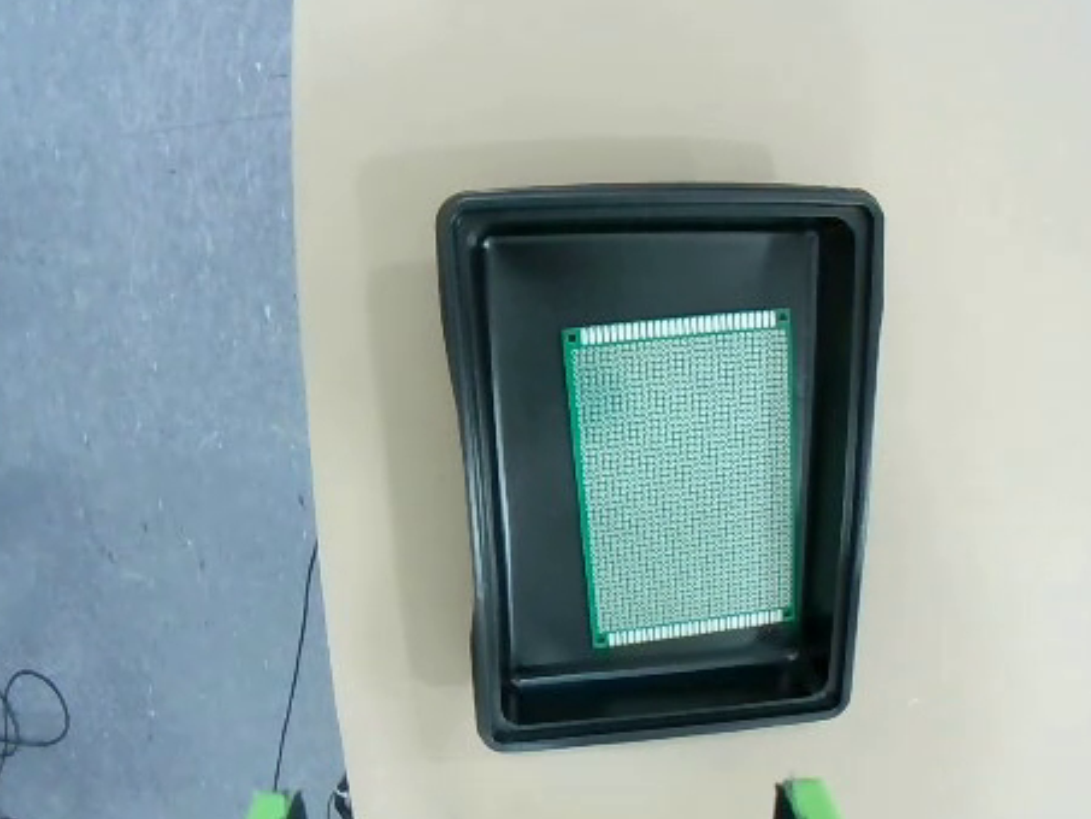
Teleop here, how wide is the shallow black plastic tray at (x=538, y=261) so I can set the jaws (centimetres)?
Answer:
13.2 centimetres
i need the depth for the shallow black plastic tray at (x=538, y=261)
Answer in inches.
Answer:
10.7 inches
